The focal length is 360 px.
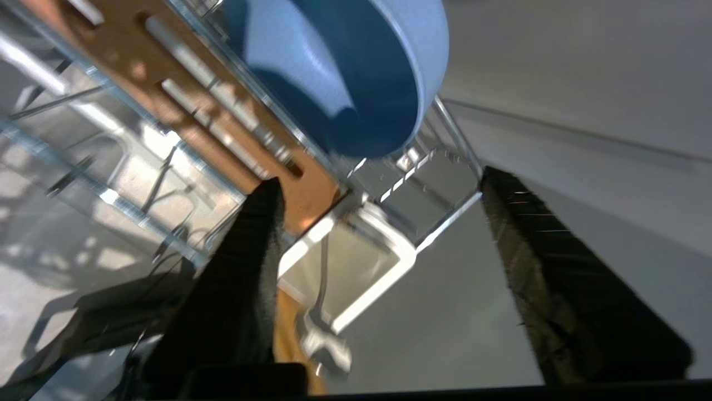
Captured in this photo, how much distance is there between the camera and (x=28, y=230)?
70.9cm

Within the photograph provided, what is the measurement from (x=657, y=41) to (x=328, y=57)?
0.175 m

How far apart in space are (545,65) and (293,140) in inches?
8.33

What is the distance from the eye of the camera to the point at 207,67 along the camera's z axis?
0.172 m

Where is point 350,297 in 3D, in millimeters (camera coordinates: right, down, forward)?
(-3, 61, 239)

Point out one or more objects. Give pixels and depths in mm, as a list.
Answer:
- bowl (356, 72): 200 mm

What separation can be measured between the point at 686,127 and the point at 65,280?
39.91 inches

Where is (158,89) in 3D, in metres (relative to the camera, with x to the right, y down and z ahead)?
(-0.092, -0.054, 0.169)

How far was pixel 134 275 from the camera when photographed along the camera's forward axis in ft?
2.650

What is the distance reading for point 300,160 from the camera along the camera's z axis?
7.77 inches

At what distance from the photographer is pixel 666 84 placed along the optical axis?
204 millimetres

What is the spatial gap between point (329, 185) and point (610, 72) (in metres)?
0.194

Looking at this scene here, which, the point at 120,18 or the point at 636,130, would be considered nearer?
the point at 120,18

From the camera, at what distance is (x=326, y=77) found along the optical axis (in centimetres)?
20.7

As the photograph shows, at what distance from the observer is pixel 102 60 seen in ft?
0.518

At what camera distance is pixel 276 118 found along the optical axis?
7.38 inches

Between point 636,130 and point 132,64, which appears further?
point 636,130

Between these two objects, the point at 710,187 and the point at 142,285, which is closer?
the point at 710,187
